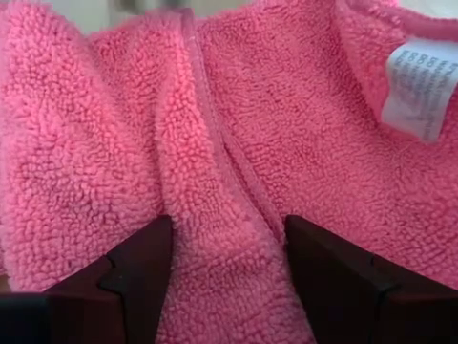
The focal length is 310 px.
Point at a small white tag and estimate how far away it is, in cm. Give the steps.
Location: (427, 63)
Opposite edges: (389, 60), (451, 92)
Size in pixels = sqrt((451 - 389)**2 + (92 - 60)**2) = 70 px
Physical size ~ 2.1 cm
Depth = focal length * physical size / size in pixels = 310 * 2.1 / 70 = 9.3 cm
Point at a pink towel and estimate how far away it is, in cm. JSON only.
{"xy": [202, 119], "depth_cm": 10.7}
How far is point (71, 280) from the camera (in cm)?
6.2
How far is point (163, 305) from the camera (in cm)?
9.6
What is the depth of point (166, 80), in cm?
11.4
